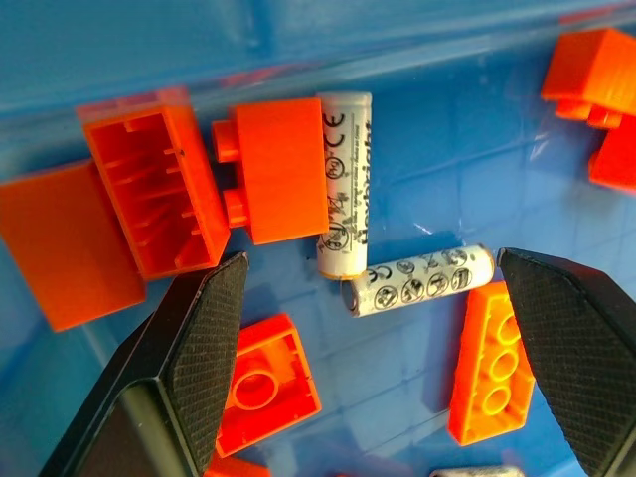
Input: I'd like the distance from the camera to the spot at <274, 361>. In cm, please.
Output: 11.8 cm
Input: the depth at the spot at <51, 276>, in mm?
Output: 77 mm
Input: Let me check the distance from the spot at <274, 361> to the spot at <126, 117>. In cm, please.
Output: 7.9 cm
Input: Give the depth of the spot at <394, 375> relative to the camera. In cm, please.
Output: 14.5 cm
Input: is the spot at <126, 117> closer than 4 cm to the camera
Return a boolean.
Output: false
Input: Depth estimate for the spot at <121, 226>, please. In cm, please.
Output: 7.4 cm
